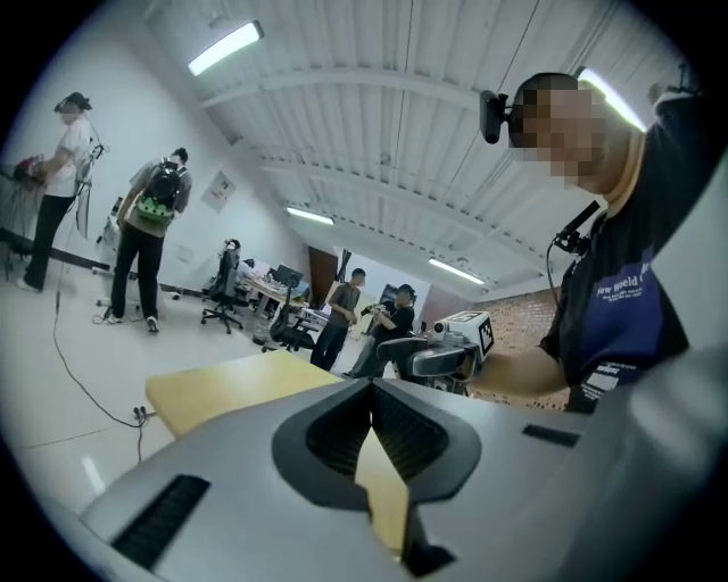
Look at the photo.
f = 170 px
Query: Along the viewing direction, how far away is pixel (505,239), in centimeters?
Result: 207.9 cm
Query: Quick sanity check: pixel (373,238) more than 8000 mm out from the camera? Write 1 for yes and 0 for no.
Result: 0
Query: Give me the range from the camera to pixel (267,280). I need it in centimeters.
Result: 322.6 cm
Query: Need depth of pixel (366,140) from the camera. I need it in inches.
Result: 65.7 in
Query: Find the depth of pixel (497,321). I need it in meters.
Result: 2.934 m
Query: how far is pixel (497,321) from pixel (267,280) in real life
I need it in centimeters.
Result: 472.0 cm
